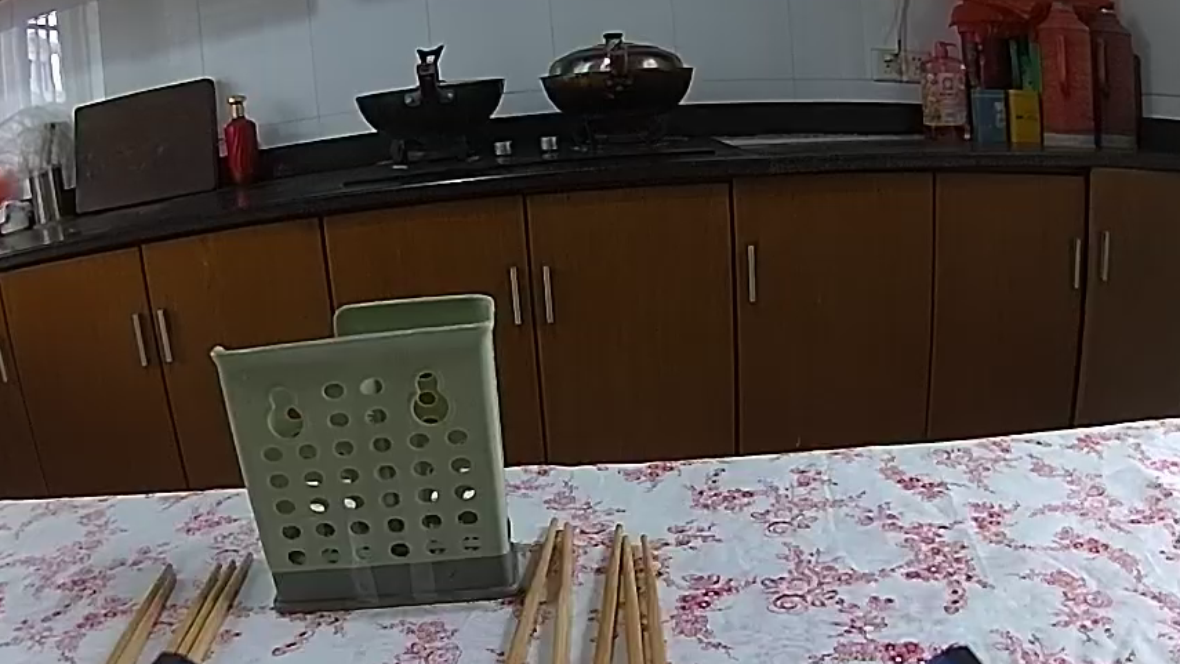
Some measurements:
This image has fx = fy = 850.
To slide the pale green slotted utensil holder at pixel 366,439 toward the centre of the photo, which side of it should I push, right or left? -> Left.
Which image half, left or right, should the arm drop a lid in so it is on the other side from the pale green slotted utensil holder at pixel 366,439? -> Right.
